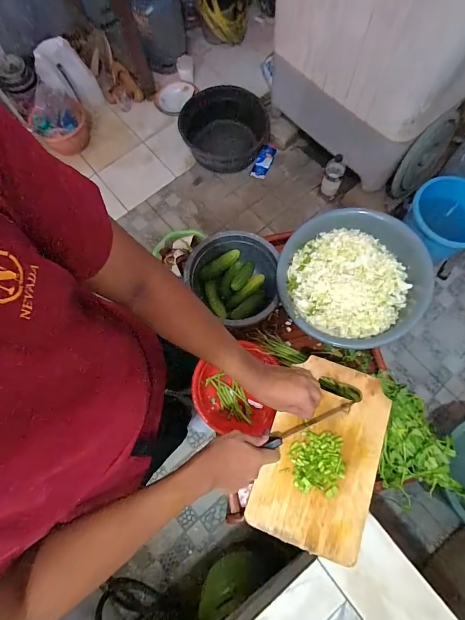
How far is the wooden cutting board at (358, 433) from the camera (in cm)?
54.9
